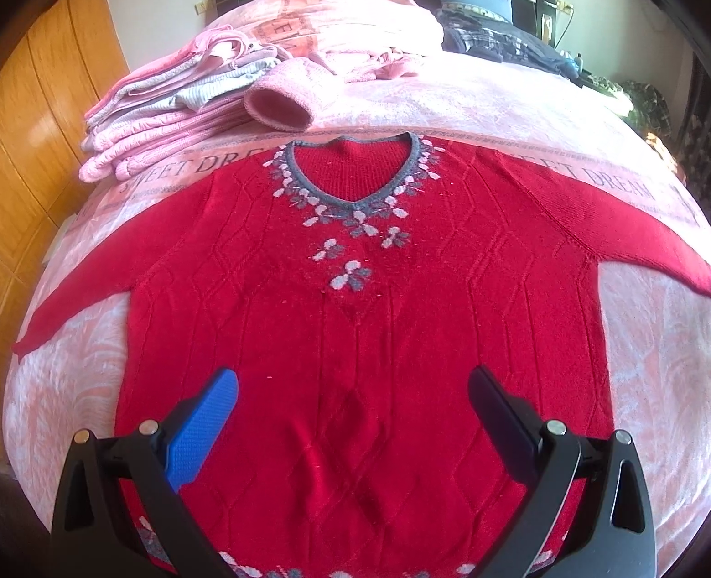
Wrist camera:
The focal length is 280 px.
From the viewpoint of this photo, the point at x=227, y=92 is 14 in away.
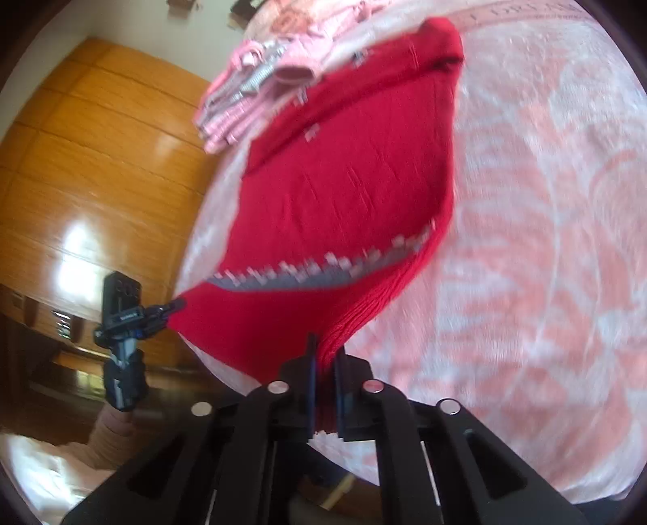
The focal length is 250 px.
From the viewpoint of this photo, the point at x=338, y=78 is 14 in away.
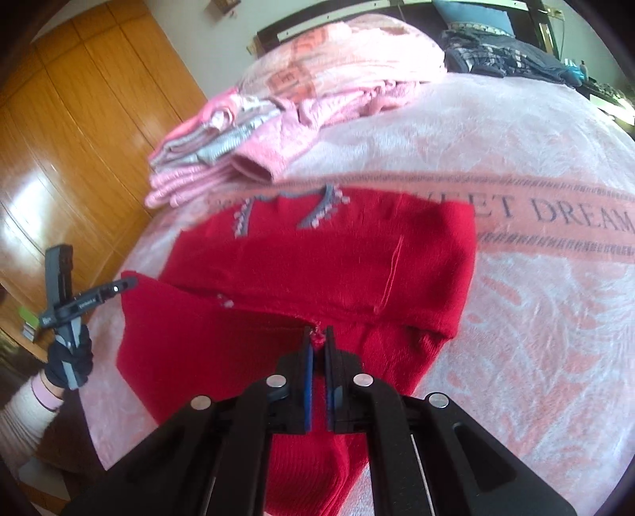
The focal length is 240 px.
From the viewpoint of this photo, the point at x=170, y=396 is 8 in away.
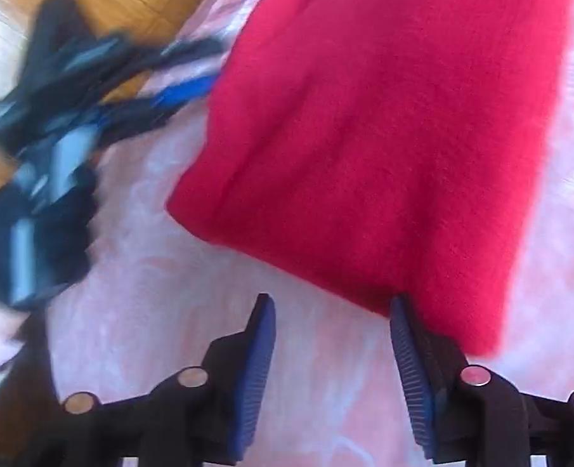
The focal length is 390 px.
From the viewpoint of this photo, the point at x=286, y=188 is 7 in away.
